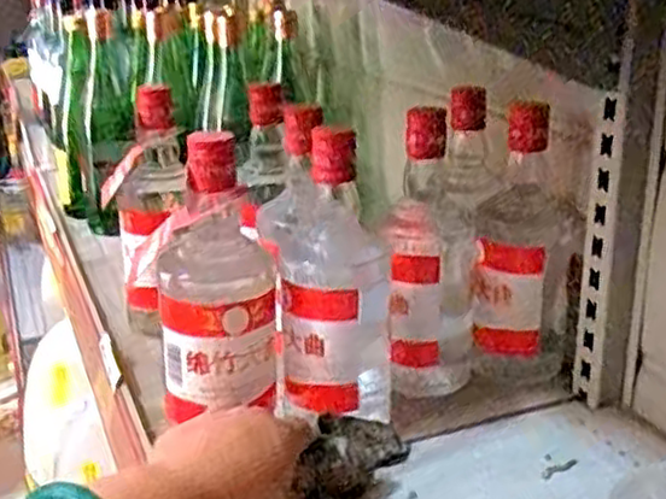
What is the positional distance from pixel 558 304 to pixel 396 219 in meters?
0.156

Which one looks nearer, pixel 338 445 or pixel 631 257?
pixel 338 445

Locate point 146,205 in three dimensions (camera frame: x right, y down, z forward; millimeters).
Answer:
(-159, -38, 723)

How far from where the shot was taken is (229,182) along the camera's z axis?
0.539 metres

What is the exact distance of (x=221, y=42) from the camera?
97.1 cm

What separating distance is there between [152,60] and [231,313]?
0.600m

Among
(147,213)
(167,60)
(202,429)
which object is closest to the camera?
(202,429)

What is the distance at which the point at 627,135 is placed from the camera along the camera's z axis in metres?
0.563

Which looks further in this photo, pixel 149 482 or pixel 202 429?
pixel 202 429

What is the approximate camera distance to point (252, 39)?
1137 millimetres

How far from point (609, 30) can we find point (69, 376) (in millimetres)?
752

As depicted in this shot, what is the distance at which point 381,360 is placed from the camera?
0.631m

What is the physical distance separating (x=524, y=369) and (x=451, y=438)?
10.7cm

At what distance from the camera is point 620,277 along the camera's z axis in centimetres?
60.4

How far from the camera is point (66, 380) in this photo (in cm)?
101.6

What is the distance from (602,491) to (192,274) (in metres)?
0.299

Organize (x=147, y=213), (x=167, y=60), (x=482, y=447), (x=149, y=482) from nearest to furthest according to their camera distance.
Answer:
(x=149, y=482), (x=482, y=447), (x=147, y=213), (x=167, y=60)

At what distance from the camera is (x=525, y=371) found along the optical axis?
666mm

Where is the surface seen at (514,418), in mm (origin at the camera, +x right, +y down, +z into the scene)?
(134, 125, 617)

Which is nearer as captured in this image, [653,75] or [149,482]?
[149,482]

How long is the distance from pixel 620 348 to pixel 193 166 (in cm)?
33.9

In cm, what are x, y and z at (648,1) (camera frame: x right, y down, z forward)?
(19.3, -15.2, 50.7)

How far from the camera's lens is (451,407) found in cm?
65.2
